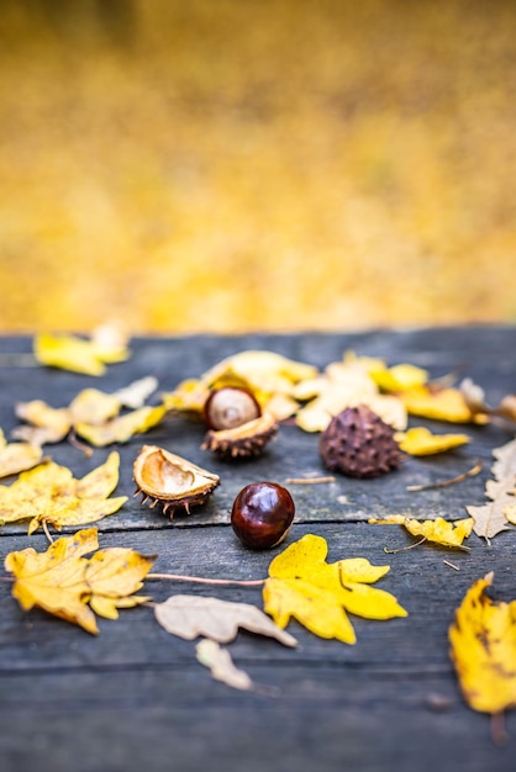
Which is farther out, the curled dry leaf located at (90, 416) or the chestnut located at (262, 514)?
the curled dry leaf
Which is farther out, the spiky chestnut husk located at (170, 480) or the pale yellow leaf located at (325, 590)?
the spiky chestnut husk
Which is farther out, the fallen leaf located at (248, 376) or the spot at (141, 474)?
the fallen leaf located at (248, 376)
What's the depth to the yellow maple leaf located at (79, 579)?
43.4 cm
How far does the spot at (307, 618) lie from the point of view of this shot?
41.8 cm
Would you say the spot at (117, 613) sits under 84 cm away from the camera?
yes
